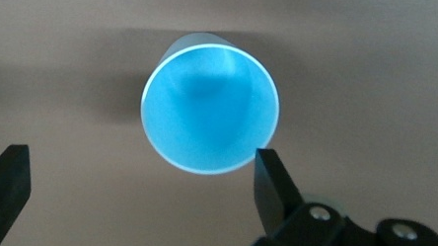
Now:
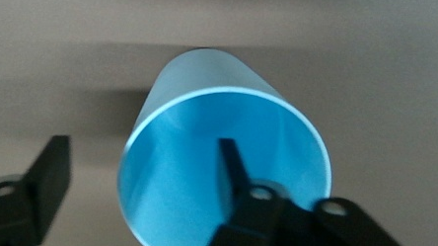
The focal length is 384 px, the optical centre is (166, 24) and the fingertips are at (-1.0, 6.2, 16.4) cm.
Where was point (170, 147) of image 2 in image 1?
[171, 100]
